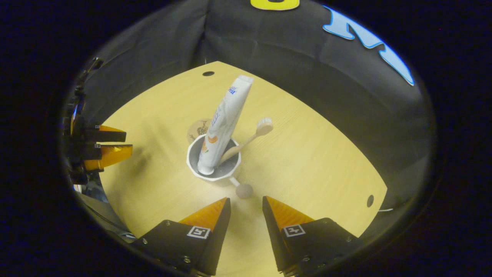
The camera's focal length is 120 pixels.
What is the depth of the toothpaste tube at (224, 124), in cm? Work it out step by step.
True size ≈ 3.1 cm
Edge pixels: (211, 119), (234, 128)
Apparent size = √((234 - 211)² + (128 - 119)²) = 25 px
Depth = focal length · true size / apparent size = 120 · 3.1 / 25 = 14.9 cm
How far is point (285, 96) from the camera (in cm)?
41.3
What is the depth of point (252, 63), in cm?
49.6
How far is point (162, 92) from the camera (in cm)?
37.7
